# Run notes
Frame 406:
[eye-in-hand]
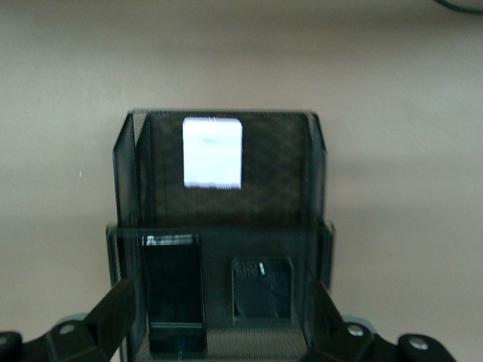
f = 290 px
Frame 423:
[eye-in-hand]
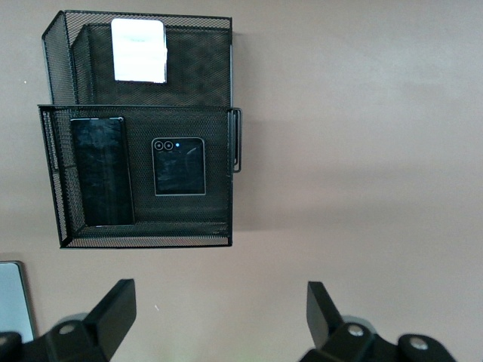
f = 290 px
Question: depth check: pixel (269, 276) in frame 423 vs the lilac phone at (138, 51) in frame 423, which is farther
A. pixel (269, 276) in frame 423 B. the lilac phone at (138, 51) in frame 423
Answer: A

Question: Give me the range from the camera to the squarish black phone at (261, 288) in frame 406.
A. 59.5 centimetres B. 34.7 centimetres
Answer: B

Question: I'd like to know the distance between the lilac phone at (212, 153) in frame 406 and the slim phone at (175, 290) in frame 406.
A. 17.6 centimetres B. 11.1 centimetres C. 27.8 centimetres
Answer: A

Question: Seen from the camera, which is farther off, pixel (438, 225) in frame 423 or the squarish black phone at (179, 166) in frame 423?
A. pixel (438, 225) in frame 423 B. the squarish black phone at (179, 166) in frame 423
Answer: A

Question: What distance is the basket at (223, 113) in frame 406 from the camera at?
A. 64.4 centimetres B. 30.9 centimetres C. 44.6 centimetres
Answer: C

